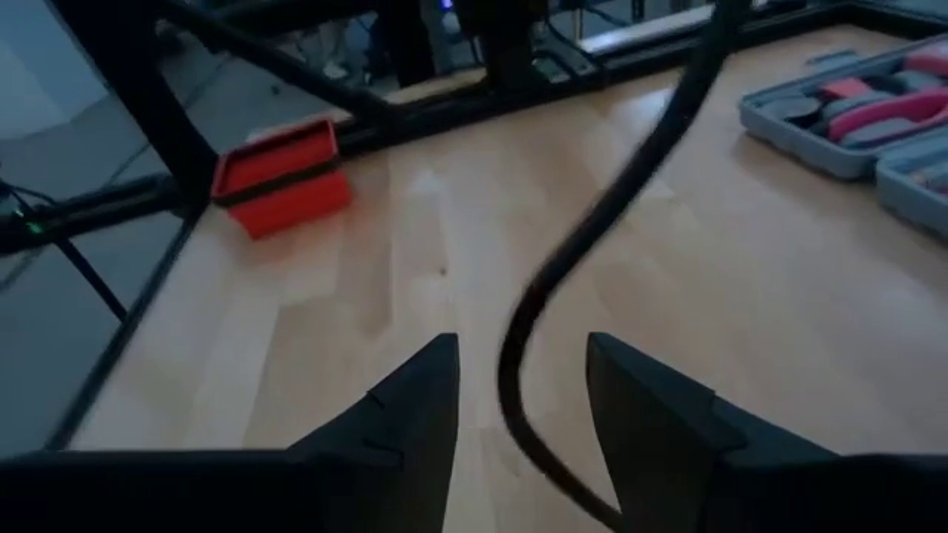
hand move to the tool case located at 904,160 = Right 24.5 cm, then up 1.7 cm, then forward 19.5 cm.
